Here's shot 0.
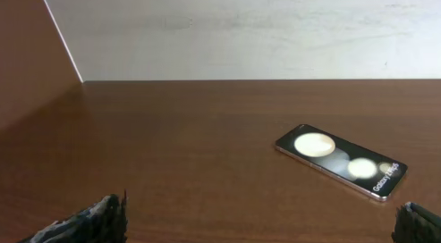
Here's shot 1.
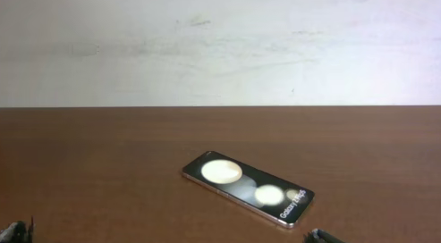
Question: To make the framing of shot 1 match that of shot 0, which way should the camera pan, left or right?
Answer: left

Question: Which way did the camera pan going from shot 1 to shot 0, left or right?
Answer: left

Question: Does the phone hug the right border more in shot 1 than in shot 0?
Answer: no

